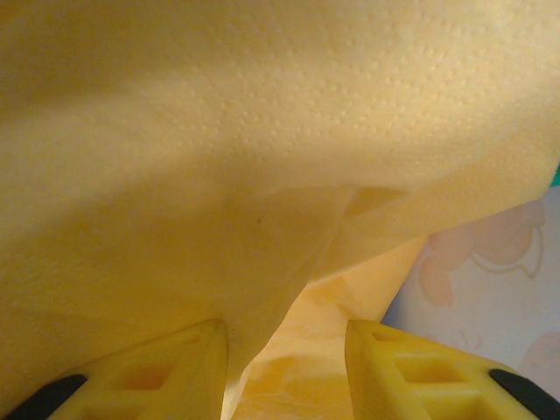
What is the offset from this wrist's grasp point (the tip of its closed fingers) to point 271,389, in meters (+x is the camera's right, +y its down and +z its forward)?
(-0.005, 0.037, 0.042)

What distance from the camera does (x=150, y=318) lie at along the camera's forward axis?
75 mm

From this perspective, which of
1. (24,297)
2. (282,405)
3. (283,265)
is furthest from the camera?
(282,405)

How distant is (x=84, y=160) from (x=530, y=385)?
85 millimetres

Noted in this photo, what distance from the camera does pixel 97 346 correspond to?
69 millimetres

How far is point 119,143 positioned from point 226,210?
2.3 cm

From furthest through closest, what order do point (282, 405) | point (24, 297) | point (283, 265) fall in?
point (282, 405)
point (283, 265)
point (24, 297)

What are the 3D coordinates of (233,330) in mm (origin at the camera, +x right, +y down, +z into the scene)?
(-12, 30, 86)

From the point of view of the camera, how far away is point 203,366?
2.77 inches

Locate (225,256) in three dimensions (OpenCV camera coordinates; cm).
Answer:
(-1.2, 1.0, 7.5)

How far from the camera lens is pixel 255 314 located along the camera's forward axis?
8.6cm

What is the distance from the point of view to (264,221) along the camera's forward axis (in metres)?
0.074

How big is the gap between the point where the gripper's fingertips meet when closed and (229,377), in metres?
0.020

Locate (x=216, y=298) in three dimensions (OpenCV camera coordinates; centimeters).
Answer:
(-1.5, 2.1, 8.0)

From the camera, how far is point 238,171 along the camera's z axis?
6.4 cm

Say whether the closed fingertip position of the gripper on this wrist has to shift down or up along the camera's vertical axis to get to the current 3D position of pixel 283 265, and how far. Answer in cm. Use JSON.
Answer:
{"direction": "up", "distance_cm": 2.2}

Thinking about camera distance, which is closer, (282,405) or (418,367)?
(418,367)

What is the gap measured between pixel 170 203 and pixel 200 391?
38mm

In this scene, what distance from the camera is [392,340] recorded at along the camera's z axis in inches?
3.04

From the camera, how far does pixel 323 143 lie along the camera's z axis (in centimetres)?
6.3

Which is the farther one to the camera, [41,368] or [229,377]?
[229,377]

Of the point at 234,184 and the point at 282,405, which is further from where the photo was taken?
the point at 282,405

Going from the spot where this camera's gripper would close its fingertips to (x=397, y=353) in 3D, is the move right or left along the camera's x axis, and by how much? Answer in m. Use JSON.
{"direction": "right", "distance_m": 0.023}

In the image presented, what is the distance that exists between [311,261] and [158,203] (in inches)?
1.56

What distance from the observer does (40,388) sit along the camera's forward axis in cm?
6.4

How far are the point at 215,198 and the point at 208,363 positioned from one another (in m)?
0.036
